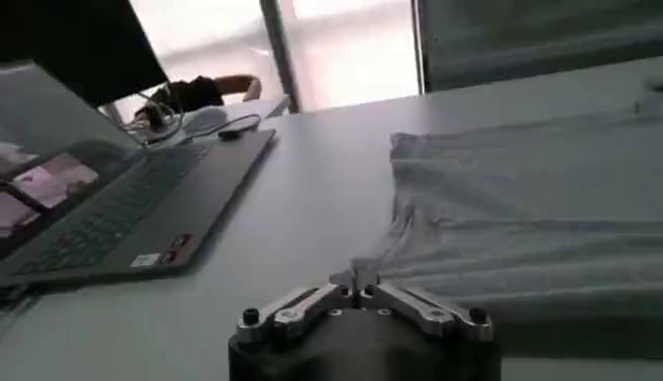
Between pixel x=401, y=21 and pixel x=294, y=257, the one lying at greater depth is pixel x=401, y=21.
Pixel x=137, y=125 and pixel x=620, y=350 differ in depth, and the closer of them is pixel x=620, y=350.
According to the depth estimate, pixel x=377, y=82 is 1.723 m from the camera.
